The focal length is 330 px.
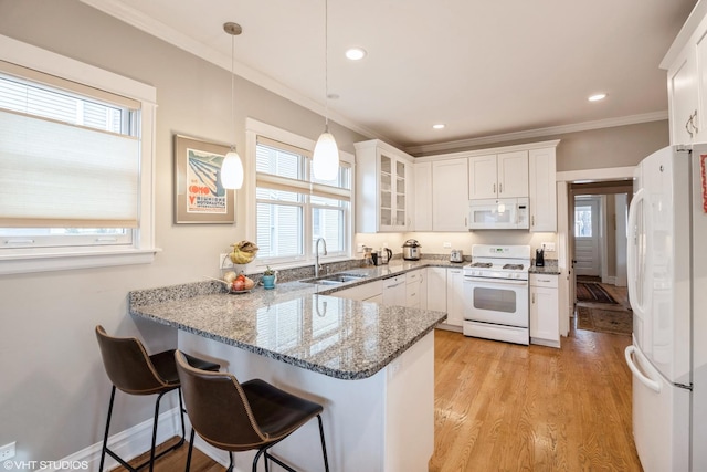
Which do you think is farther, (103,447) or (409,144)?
(409,144)

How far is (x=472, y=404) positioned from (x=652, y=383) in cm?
124

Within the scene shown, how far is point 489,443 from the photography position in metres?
2.05

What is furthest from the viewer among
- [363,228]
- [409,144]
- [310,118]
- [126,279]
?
[409,144]

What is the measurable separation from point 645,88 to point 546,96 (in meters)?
0.83

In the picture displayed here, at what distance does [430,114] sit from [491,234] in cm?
195

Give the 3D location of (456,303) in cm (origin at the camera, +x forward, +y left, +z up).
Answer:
(428, -135, -88)

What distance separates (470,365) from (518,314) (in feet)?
3.26

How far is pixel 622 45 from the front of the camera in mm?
2291

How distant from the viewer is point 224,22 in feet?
6.69

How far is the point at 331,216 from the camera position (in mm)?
3791

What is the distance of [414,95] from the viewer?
318 cm

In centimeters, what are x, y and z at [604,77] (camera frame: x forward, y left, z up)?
(279, -215, 135)

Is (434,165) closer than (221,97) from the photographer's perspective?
No

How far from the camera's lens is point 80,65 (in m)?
1.71

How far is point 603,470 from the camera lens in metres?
1.82

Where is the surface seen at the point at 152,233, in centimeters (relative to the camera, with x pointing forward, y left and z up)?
(201, 123, 1)

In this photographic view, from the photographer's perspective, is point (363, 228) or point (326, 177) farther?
point (363, 228)

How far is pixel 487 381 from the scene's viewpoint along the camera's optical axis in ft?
9.45

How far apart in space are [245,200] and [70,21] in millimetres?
1377

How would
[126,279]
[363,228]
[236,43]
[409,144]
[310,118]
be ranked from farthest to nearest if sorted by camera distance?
1. [409,144]
2. [363,228]
3. [310,118]
4. [236,43]
5. [126,279]

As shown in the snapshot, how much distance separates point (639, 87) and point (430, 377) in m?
3.31

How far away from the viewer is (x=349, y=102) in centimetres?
335
